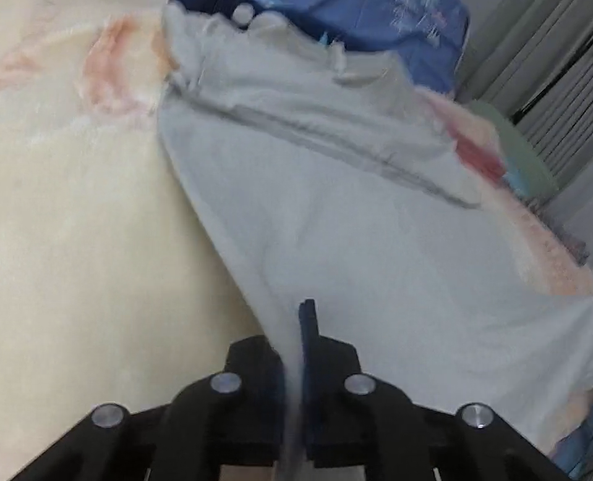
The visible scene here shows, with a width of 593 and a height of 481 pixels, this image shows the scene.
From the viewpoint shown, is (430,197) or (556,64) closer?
(430,197)

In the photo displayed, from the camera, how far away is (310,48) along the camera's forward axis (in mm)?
485

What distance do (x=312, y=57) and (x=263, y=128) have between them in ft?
0.728

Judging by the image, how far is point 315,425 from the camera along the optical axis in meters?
0.074

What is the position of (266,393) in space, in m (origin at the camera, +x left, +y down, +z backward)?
(0.007, 0.035, -0.083)

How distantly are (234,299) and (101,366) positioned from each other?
0.081m

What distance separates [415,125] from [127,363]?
1.730ft

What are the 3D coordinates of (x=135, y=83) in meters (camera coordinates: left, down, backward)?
(0.132, -0.127, -0.272)

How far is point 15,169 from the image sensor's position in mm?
171

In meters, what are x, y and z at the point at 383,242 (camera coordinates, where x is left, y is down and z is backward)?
(-0.073, 0.002, -0.314)

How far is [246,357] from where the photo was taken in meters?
0.096

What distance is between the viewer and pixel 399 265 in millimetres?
304

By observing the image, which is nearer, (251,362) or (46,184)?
(251,362)

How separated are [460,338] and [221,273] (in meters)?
0.193

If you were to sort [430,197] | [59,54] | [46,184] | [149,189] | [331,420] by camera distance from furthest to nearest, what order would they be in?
[430,197] > [59,54] > [149,189] > [46,184] > [331,420]

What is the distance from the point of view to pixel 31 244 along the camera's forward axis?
0.155m

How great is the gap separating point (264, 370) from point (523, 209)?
2.440ft

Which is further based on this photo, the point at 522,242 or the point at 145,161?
the point at 522,242

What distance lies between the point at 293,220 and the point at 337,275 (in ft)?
0.168

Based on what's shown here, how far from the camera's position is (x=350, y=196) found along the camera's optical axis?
0.335 metres

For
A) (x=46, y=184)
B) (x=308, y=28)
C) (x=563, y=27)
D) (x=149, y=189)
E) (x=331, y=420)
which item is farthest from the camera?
(x=563, y=27)

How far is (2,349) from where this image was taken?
12.1cm

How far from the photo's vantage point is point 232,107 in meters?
0.313
